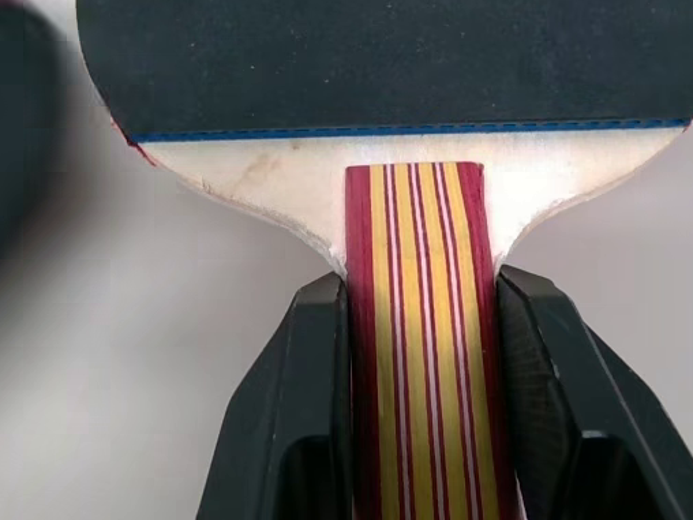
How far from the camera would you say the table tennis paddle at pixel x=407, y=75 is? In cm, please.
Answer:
10.1
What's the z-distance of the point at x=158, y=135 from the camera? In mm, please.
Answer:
101
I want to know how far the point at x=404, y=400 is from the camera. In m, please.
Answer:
0.078
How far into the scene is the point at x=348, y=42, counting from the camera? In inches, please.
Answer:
4.0
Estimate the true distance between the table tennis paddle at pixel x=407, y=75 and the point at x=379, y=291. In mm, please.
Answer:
43
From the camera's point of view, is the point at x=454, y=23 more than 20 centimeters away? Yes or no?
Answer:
No.
